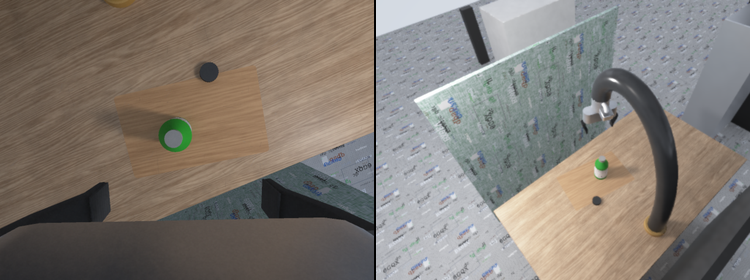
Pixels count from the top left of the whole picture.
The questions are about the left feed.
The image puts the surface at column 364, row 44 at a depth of 43.1 cm.
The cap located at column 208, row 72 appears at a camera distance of 43.2 cm.
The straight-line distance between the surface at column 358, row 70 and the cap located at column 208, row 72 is 33.4 cm.
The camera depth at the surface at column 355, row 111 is 45.3 cm.
